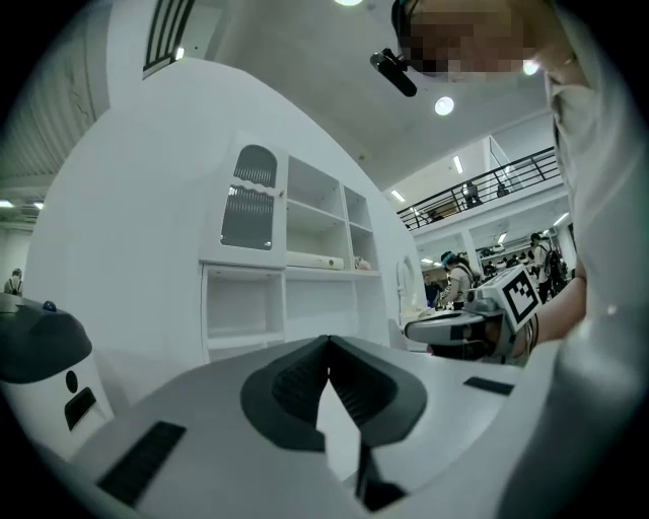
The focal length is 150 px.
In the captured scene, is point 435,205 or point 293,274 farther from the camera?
point 435,205

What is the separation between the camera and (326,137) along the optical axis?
1.48 metres

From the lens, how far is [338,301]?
1.00 meters

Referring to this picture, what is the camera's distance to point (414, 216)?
3.75m

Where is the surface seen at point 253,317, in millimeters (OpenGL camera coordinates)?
(-331, -264, -642)

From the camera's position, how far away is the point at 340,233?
0.89 metres

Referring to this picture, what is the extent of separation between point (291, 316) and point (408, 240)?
204.2 centimetres

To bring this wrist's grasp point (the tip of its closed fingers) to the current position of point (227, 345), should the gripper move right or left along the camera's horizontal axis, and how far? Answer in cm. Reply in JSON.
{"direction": "left", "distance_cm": 30.4}

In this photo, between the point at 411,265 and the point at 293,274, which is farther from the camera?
the point at 411,265

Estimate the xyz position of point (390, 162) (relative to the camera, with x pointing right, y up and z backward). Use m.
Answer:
(2.013, 3.002, -4.007)

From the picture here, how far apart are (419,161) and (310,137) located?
166.81 inches

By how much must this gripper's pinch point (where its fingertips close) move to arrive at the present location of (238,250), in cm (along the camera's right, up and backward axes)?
(-28.6, 8.5, -34.5)

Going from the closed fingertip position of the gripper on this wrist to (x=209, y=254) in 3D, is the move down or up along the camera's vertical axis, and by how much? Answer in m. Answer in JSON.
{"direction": "up", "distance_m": 0.070}

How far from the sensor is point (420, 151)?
11.536ft

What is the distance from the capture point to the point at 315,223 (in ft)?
2.81

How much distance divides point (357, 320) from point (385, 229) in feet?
3.72

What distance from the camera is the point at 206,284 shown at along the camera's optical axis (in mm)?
385

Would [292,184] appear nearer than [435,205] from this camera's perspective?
Yes

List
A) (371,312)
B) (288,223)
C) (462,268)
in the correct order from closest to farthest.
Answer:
(288,223) < (371,312) < (462,268)

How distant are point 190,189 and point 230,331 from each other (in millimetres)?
710

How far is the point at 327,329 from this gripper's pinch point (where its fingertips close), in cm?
86.3

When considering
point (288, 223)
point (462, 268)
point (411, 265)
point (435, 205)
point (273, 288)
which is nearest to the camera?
point (273, 288)

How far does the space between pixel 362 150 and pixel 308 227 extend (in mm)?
4404

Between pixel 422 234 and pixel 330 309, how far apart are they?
3744 mm

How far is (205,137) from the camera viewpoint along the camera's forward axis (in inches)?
24.93

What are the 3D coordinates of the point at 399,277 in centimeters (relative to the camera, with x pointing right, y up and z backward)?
(81.4, -18.4, -158.5)

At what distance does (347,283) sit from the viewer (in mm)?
1093
